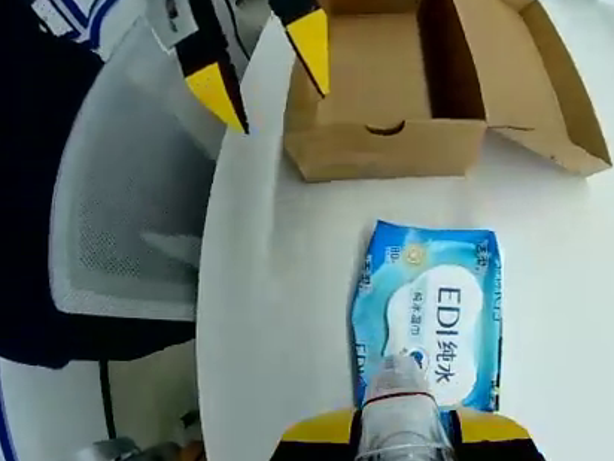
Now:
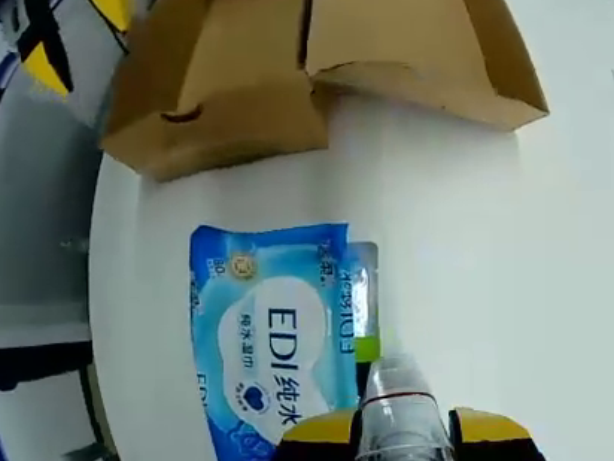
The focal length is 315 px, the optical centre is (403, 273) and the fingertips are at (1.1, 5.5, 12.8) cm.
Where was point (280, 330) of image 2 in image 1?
[447, 304]
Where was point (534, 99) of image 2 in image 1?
[602, 154]
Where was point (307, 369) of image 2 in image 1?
[465, 335]
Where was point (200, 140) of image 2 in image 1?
[381, 152]
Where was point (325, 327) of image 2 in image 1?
[479, 304]
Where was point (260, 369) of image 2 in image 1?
[425, 335]
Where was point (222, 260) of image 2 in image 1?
[399, 248]
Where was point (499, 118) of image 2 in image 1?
[578, 167]
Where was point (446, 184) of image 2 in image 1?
[543, 212]
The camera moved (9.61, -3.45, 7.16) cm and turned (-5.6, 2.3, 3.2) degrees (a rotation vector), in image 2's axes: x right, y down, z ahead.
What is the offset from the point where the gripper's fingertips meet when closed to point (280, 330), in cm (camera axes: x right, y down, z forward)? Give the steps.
Same point in image 1: (447, 304)
Lens distortion: small
Without the rotation = (447, 304) rotated by (5.6, -2.3, -3.2) degrees = (435, 271)
Disparity in x = 435 - 280 = 155 px
Pixels from centre = 435 - 403 = 32 px
Depth = (focal length * move right - pixels from centre * move ahead) / disparity = (315 * 9.61 - 32 * 7.16) / 155 = (3027.15 - 229.12) / 155 = 2798.03 / 155 = 18.1 cm
Right of the camera: about -7.6 cm
Down from the camera: about 3.5 cm
Offset = (right, down, depth) - fingertips = (-7.6, 3.5, 18.1) - (1.1, 5.5, 12.8) = (-8.7, -2.0, 5.3) cm
Is that point where the fingertips would close? no
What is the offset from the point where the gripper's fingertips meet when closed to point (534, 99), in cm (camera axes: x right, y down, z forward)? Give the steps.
Same point in image 1: (602, 154)
Lens distortion: too large to triangulate
Estimated depth: about 18.7 cm
Right of the camera: about 9.4 cm
Down from the camera: about -12.6 cm
Offset = (right, down, depth) - fingertips = (9.4, -12.6, 18.7) - (1.1, 5.5, 12.8) = (8.3, -18.1, 5.9) cm
Is that point where the fingertips would close? no
